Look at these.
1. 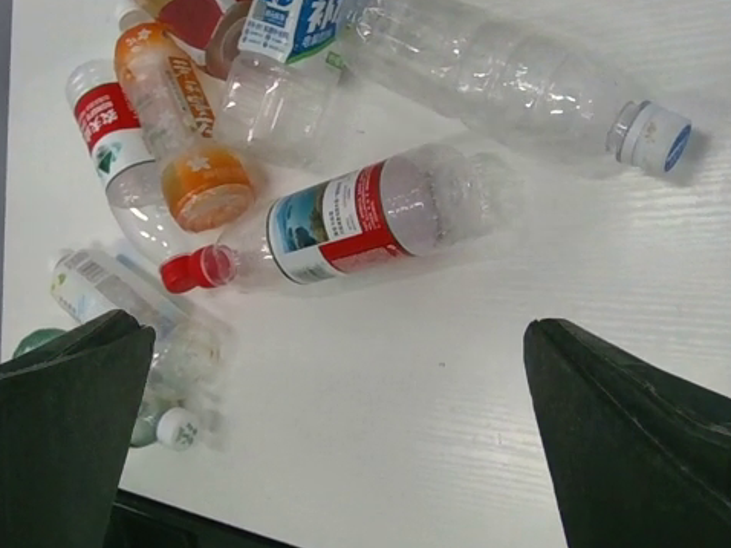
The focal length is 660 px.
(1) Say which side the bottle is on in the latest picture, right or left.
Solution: Right
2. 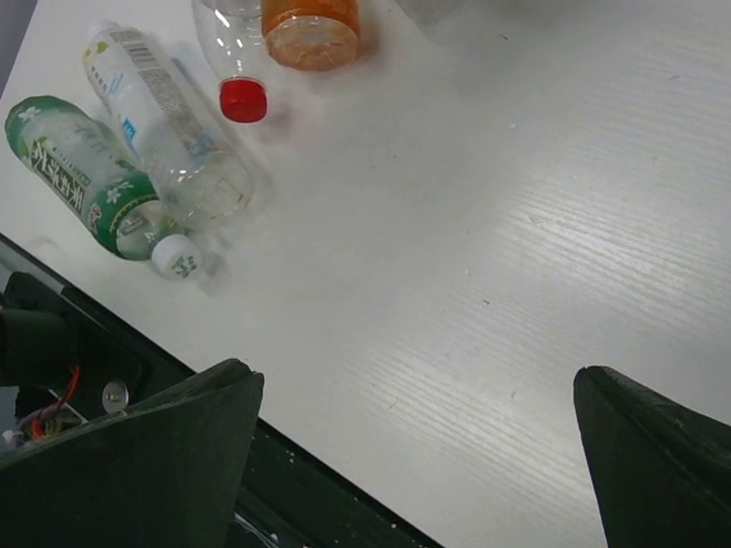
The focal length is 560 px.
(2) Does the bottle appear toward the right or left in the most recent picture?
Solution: Left
